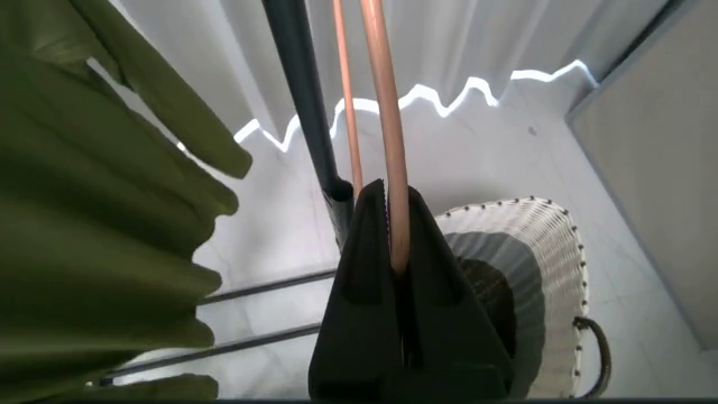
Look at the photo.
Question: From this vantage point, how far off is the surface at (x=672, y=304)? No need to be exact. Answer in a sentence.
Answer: Its depth is about 100 centimeters.

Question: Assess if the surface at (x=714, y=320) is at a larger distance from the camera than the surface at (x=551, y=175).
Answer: No

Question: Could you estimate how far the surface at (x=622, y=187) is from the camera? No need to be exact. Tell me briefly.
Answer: Somewhere near 111 centimeters.

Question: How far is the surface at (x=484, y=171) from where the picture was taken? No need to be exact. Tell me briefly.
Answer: 120 centimeters, roughly.

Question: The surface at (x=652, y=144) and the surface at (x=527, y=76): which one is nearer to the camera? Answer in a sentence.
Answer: The surface at (x=652, y=144) is nearer the lens.

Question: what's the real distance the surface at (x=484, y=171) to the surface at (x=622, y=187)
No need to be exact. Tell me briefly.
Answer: ~42 centimeters

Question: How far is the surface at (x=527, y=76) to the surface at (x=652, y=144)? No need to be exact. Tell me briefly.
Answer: Looks like 48 centimeters.

